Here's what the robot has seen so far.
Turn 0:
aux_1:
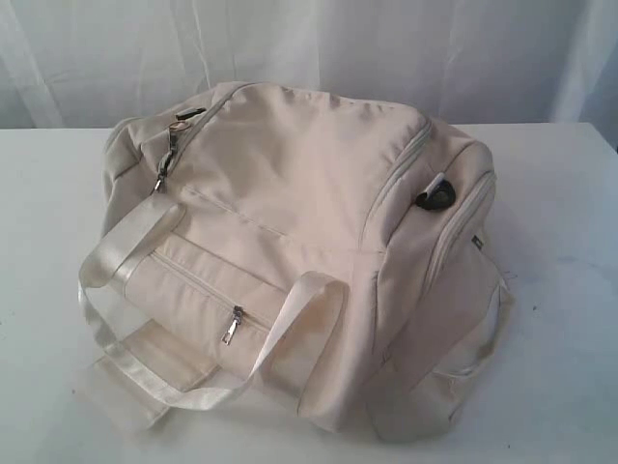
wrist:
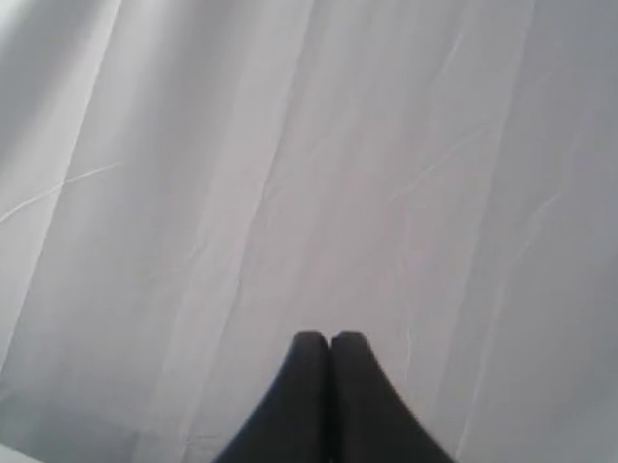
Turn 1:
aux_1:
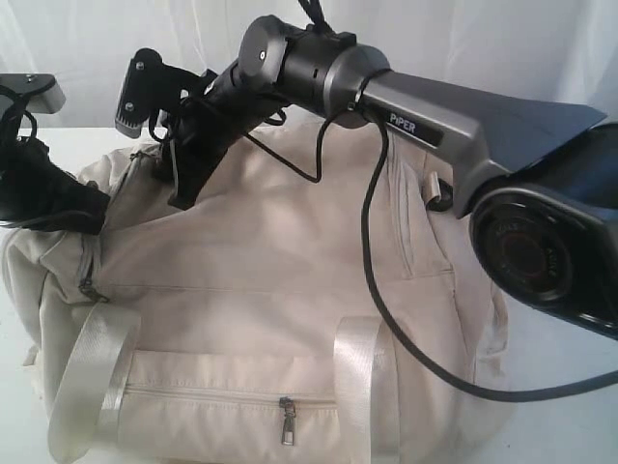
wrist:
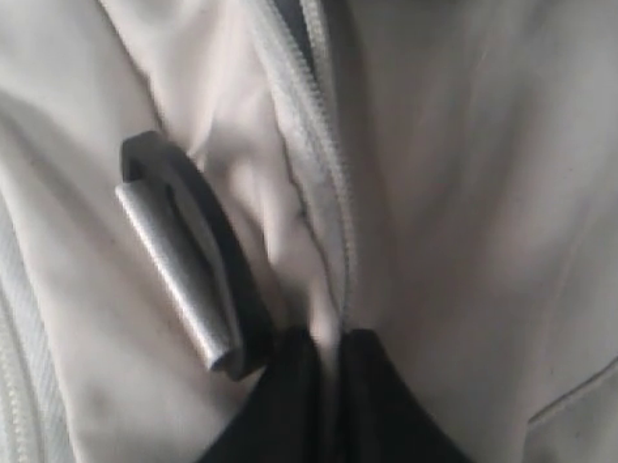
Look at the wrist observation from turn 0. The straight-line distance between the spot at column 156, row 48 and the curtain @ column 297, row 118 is 7.9 inches.
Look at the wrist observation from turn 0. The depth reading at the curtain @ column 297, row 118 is 31.5 inches.
